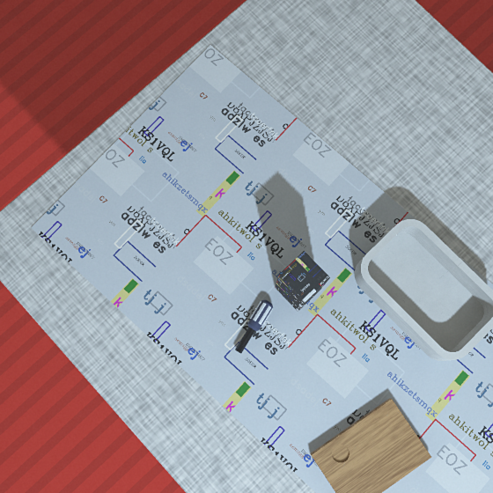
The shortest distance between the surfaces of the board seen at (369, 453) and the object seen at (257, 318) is 15.0 cm.
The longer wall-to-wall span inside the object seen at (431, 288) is 15.3 cm.
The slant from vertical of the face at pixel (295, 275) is 90°.
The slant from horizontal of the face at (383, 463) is 0°.
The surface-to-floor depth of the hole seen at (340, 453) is 0.4 cm.
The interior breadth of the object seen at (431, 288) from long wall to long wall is 8.7 cm.
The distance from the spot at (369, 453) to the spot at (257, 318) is 21.6 cm.
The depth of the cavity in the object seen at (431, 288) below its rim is 4.3 cm.
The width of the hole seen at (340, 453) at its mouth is 2.2 cm.
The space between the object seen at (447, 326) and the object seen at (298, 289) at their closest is 4.9 cm.
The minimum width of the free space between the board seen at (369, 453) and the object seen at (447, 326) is 7.4 cm.
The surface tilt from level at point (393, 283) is 0°.
